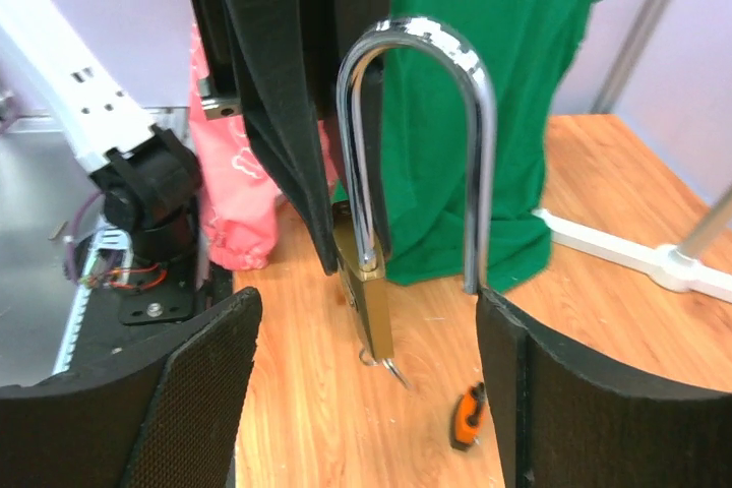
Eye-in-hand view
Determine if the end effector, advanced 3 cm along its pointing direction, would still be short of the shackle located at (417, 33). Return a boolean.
false

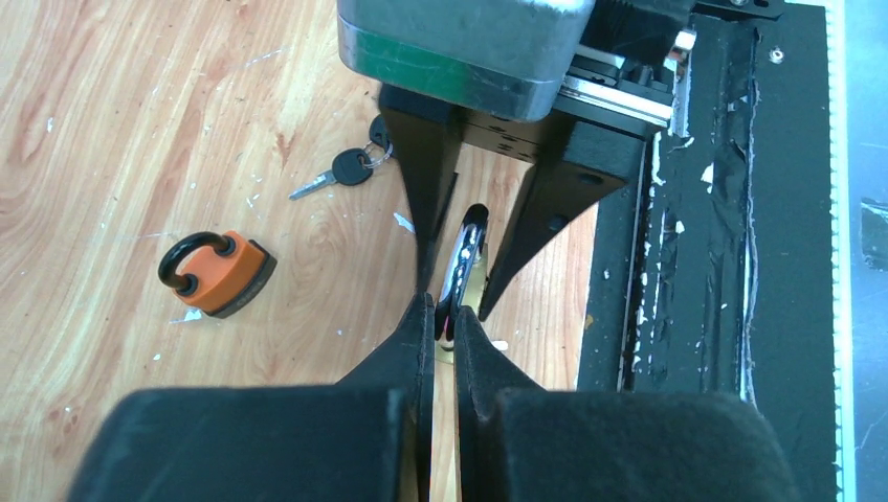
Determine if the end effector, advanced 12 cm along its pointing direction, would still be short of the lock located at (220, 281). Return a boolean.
false

